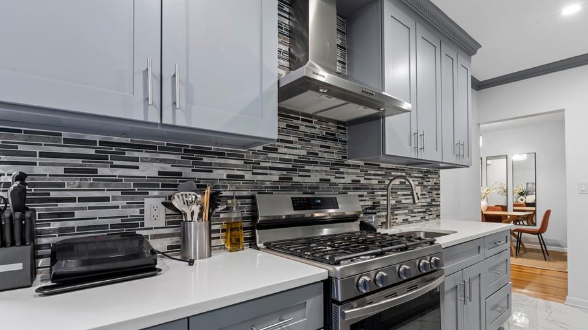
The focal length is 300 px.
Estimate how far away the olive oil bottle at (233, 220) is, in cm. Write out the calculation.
Edges: (233, 195), (233, 251)
Physical size: about 27.6 cm
Apparent size = 251 - 195 = 56 px
Depth = focal length * physical size / apparent size = 300 * 27.6 / 56 = 147.9 cm
